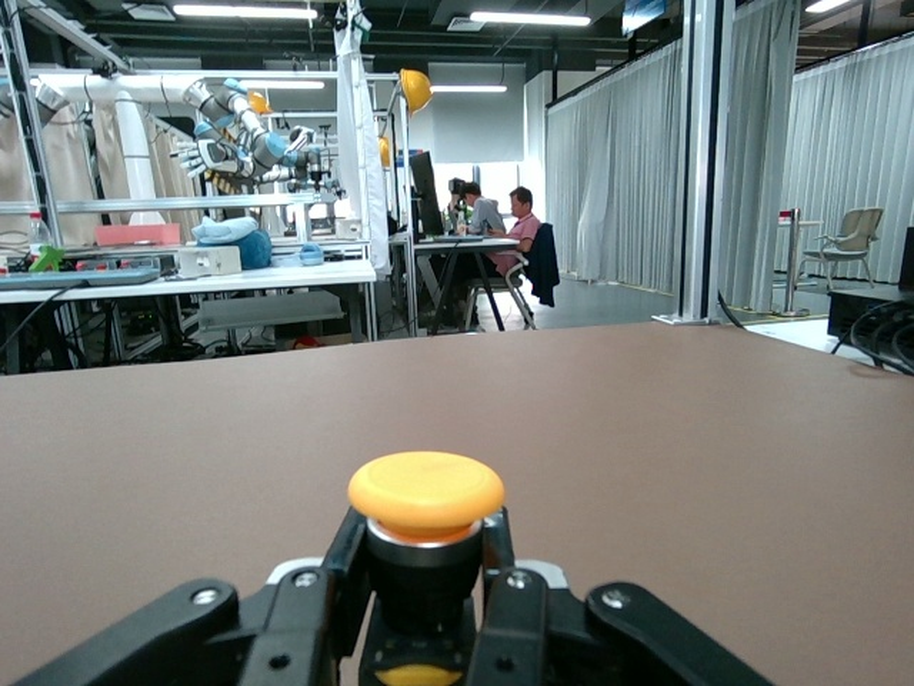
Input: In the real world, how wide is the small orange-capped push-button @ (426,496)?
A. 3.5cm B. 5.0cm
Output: A
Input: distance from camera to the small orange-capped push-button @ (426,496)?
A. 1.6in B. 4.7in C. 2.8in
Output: B
